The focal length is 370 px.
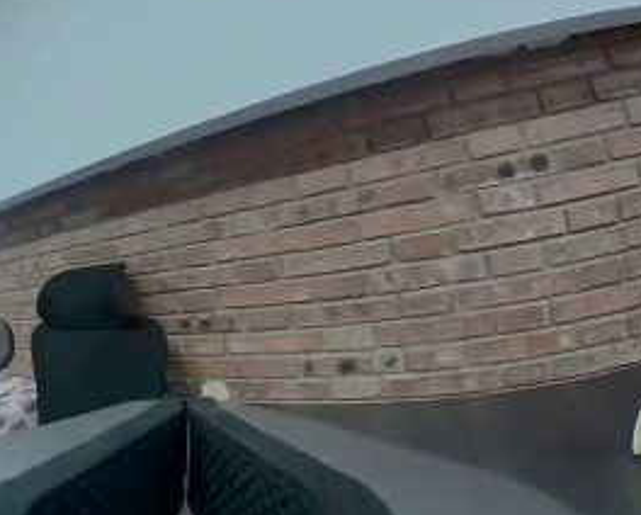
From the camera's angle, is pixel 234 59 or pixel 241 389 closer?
pixel 234 59

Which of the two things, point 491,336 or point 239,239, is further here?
point 239,239

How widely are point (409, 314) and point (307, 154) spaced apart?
0.387 m

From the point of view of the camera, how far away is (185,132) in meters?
0.695

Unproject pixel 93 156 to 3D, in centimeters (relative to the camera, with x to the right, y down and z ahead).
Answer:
(-52.2, -23.7, 72.5)

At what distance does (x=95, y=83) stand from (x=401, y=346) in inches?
36.07

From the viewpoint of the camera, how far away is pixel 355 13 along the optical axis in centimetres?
59.6

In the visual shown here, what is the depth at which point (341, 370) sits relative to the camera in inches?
32.01

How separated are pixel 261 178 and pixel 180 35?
362 mm

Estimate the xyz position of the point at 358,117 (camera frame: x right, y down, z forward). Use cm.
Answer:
(8.7, -28.2, 74.8)

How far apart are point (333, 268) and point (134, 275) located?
0.521 meters

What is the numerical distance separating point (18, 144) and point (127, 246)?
1.518ft

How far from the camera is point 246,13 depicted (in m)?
0.626

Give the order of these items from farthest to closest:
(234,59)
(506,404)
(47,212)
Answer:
1. (47,212)
2. (506,404)
3. (234,59)

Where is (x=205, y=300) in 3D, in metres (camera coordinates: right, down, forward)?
(-0.271, 0.107, 0.858)

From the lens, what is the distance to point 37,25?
71.8 cm

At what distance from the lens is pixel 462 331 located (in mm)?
761

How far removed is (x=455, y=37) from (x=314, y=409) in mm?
758

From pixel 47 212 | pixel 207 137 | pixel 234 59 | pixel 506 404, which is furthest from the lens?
pixel 47 212

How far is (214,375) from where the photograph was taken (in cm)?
87.4

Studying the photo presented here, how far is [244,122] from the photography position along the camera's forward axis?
2.401 feet

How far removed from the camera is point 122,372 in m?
0.772

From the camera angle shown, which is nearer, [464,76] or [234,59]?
[234,59]
